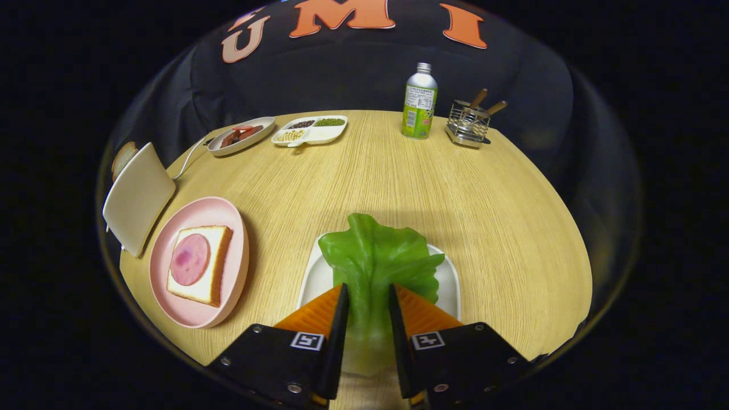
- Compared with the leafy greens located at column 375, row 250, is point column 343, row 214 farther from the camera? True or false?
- true
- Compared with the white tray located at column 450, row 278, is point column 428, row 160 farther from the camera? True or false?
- true
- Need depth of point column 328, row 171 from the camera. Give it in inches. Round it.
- 11 in
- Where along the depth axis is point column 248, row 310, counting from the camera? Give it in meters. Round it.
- 0.13 m
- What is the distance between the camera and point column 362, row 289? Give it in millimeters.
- 133 mm
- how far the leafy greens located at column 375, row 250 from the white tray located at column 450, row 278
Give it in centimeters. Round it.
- 8 cm
